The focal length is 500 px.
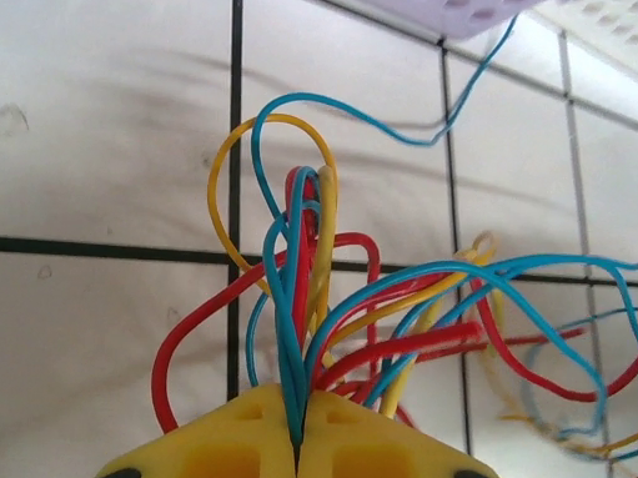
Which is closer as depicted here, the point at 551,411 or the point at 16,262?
the point at 16,262

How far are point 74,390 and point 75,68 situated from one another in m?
0.085

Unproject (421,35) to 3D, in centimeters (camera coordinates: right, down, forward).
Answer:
(4.3, -8.7, 21.3)

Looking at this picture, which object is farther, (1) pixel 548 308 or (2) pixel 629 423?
(2) pixel 629 423

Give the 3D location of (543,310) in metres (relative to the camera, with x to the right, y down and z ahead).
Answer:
(0.104, 0.033, 0.235)

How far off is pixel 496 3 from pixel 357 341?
0.137m

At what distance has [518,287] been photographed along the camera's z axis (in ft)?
0.743

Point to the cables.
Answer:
(319,296)

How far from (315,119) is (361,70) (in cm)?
3.3

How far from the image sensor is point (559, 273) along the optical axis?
0.247 meters

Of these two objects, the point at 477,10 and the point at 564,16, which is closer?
the point at 477,10

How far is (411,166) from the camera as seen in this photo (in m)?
0.198

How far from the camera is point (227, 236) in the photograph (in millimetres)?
145

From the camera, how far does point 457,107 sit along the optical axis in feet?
0.721

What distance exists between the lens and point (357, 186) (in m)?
0.181

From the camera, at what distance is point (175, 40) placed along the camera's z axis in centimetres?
14.7

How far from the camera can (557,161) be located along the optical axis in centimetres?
26.1

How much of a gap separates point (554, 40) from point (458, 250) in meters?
0.152
